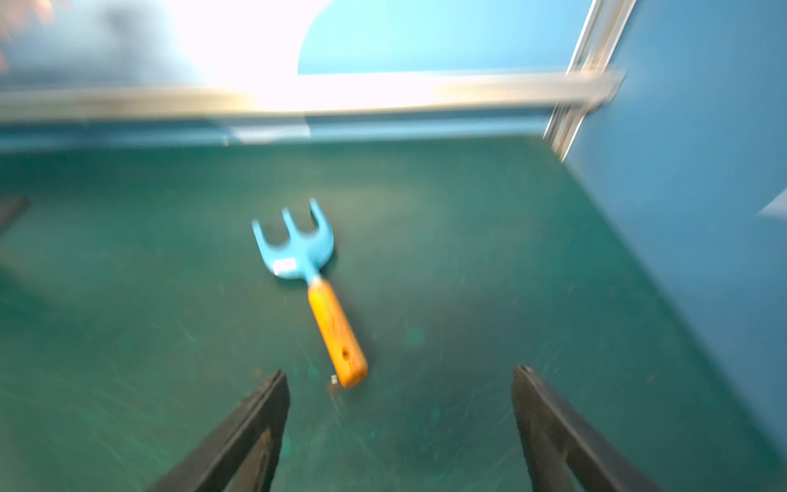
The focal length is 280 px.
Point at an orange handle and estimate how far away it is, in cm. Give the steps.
Pixel: (342, 345)
Opposite edges: (315, 278), (357, 382)
Apparent size = √((357 − 315)² + (382 − 278)²) = 112 px
True size ≈ 9.5 cm
Depth = focal length × true size / apparent size = 280 × 9.5 / 112 = 23.8 cm
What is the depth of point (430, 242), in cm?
31.9
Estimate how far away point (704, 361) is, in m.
0.230
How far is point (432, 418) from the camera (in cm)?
20.4
